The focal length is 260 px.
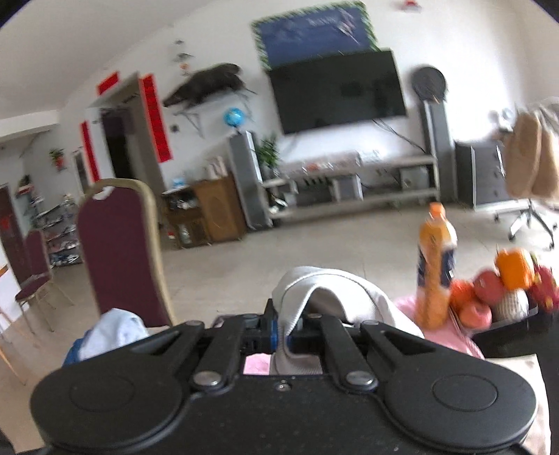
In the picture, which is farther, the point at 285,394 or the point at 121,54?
the point at 121,54

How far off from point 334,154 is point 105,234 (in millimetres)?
2125

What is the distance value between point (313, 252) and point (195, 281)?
94.2 cm

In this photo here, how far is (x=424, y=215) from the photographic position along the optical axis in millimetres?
2094

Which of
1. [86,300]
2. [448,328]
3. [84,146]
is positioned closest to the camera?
[448,328]

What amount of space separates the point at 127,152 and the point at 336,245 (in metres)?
3.141

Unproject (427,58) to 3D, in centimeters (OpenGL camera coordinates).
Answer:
(132.9, 173.3, -171.9)

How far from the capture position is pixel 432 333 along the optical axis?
523 millimetres

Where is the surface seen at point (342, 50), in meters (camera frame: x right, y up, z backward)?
(0.523, 1.771, -1.875)

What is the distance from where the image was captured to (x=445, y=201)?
2178 millimetres

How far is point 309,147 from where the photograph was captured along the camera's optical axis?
2.366 meters

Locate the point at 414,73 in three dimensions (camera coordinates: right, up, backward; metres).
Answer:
(1.171, 1.536, -1.780)

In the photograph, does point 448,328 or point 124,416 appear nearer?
point 124,416

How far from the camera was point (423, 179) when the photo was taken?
2.136m

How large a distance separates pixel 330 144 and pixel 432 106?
1.054 m

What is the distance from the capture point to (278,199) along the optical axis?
2.557 metres

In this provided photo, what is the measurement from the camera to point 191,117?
7.908ft

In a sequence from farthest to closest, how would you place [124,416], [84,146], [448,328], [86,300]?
[84,146]
[86,300]
[448,328]
[124,416]

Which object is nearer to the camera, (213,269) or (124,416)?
(124,416)

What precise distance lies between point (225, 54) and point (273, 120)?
2.961 feet

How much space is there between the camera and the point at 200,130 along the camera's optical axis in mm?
2456

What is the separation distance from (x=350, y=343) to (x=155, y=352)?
6.1cm

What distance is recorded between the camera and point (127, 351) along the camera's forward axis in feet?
0.201
